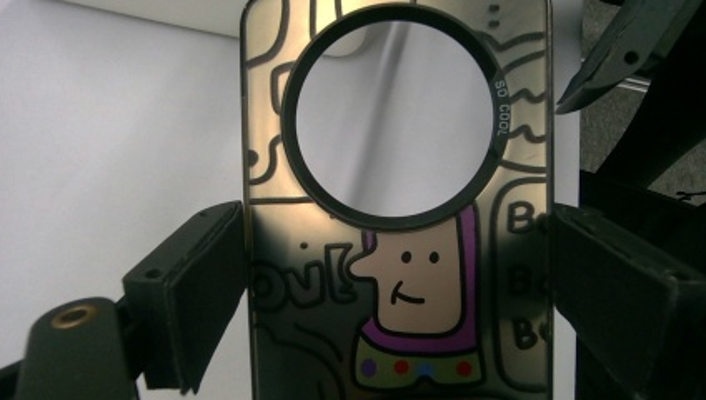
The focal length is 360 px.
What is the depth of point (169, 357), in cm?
5.9
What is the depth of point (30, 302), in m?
0.176
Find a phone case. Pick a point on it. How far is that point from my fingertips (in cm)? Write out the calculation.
Where the fingertips would meet: at (384, 224), depth ≈ 11.4 cm
Phone case: at (400, 304), depth ≈ 8.5 cm
Forward = object depth - fingertip depth = 8.5 - 11.4 = -2.9 cm
Right of the fingertips ≈ 0.2 cm
Down from the fingertips ≈ 1.7 cm
Straight-line distance = √(forward² + right² + down²) = √((-2.9)² + 0.2² + 1.7²) = 3.4 cm
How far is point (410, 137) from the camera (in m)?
0.221
